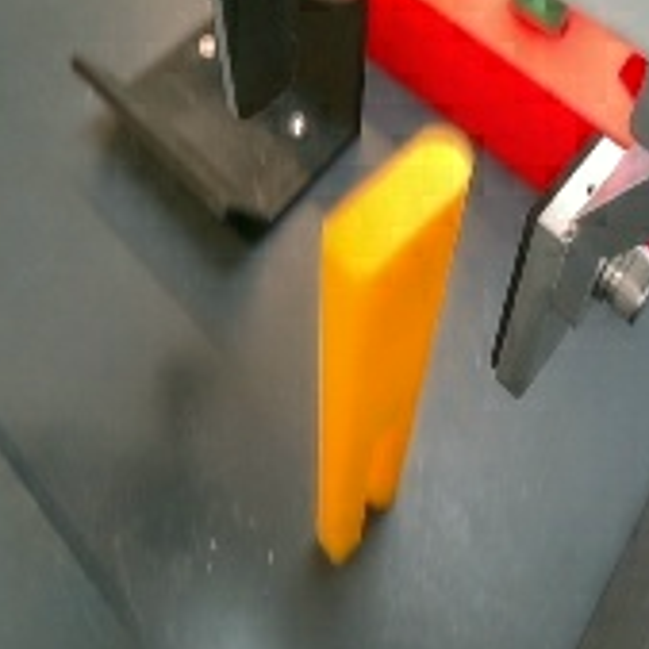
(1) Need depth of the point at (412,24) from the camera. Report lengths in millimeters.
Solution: The depth is 342 mm.
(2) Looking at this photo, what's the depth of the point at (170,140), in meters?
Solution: About 0.303 m from the camera.
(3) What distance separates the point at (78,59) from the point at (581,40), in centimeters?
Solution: 27.0 cm
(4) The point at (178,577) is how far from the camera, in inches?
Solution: I'd estimate 9.7 in.
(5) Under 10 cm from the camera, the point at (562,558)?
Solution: no
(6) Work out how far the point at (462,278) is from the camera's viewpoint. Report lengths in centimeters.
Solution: Around 31.1 cm.
